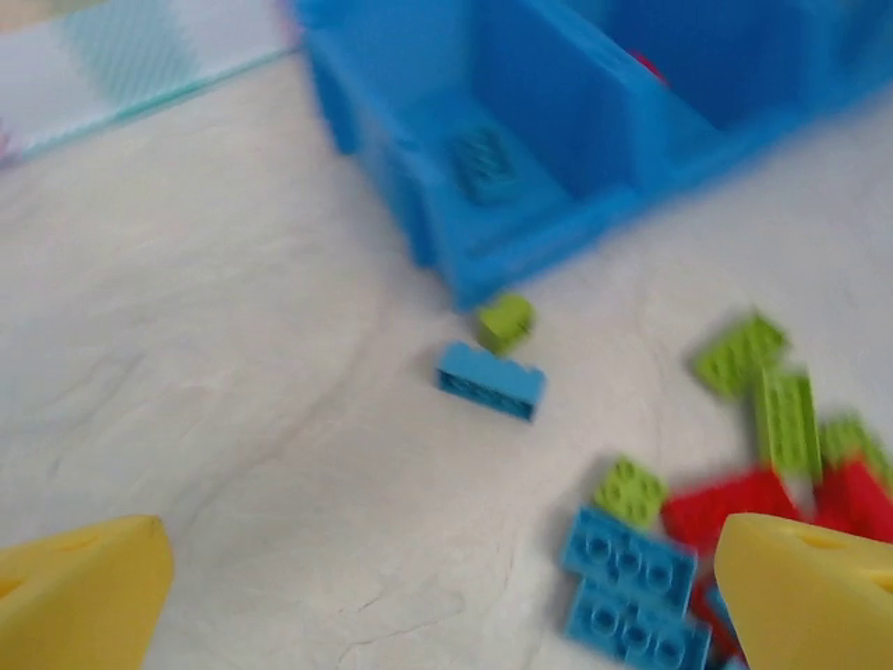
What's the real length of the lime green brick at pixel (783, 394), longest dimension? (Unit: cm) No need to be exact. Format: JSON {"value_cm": 6}
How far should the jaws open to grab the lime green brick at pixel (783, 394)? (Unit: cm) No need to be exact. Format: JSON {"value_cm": 3}
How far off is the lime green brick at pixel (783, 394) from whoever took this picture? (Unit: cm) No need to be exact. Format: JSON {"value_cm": 33}
